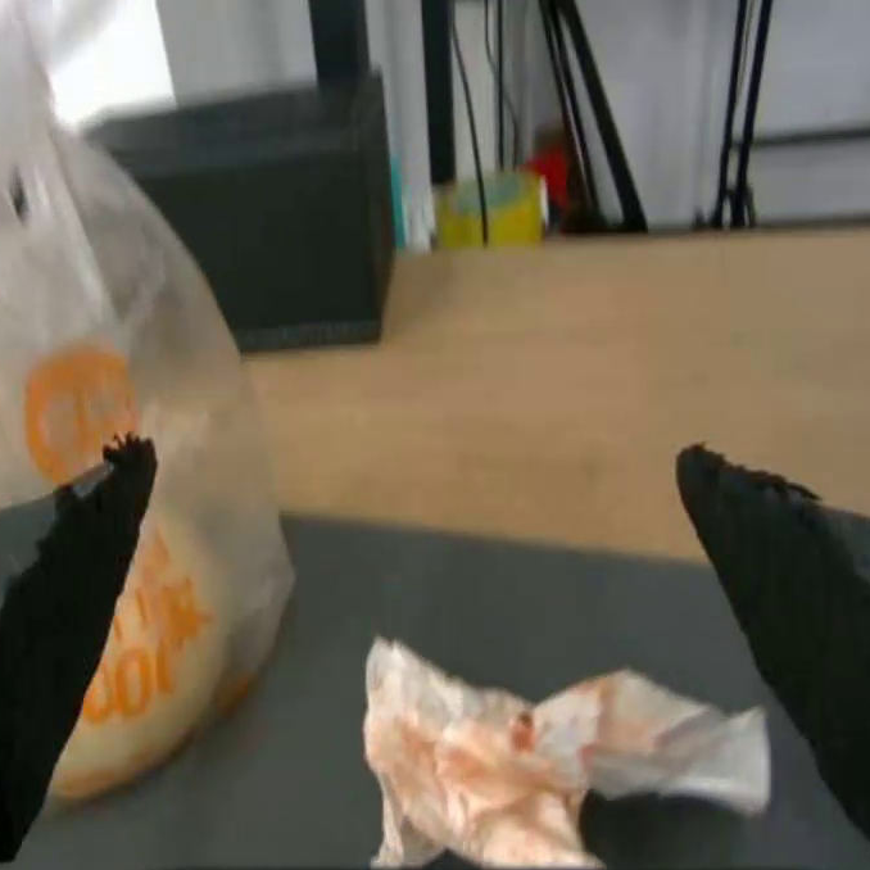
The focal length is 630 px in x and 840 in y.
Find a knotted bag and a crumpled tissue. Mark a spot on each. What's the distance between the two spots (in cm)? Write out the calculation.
Knotted bag: at (196, 494), depth ~ 18.1 cm
Crumpled tissue: at (542, 756), depth ~ 14.8 cm
Difference in the image plane ~ 10.1 cm
Depth difference = 18.1 - 14.8 = 3.3 cm
Distance = sqrt(difference in the image plane**2 + depth difference**2) = sqrt(10.1**2 + 3.3**2) = 10.6 cm
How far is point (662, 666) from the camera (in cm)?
19.5
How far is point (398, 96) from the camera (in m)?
1.060
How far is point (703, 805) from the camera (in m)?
0.165
